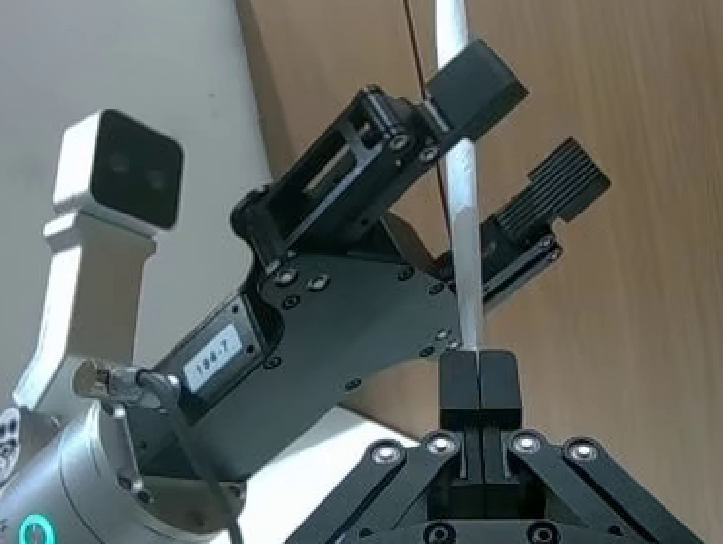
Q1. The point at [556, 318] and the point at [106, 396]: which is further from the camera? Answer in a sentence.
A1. That's the point at [556, 318].

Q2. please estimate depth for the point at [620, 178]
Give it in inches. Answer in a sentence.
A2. The depth is 17.5in.

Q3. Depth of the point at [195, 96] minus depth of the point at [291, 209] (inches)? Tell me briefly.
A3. 26.3in farther.

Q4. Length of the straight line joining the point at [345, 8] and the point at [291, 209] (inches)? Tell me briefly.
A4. 20.4in or so.

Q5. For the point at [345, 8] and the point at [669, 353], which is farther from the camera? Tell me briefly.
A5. The point at [345, 8], by depth.

